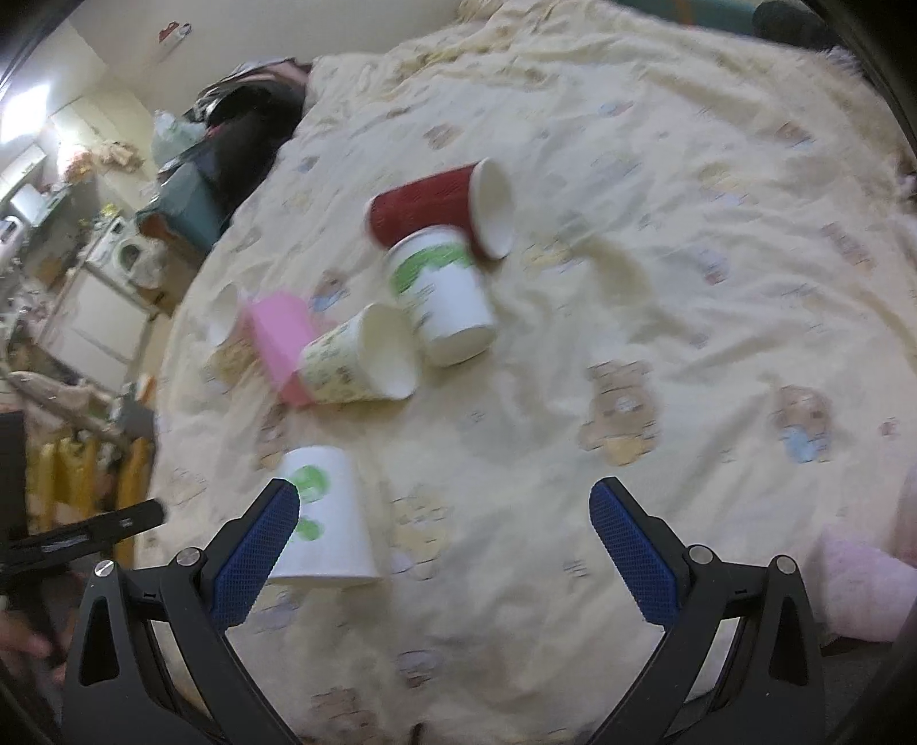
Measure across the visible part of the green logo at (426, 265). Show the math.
Physical size ≈ 5.9 cm
Edge pixels: (390, 280), (465, 250)
Size in pixels = √((465 - 390)² + (280 - 250)²) = 81 px
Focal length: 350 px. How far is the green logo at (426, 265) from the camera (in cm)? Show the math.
Depth = focal length × physical size / size in pixels = 350 × 5.9 / 81 = 25.5 cm
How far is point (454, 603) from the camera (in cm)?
17.6
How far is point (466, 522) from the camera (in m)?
0.201
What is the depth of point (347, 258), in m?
0.366
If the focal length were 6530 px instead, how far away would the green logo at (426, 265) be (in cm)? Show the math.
Depth = focal length × physical size / size in pixels = 6530 × 5.9 / 81 = 475.6 cm
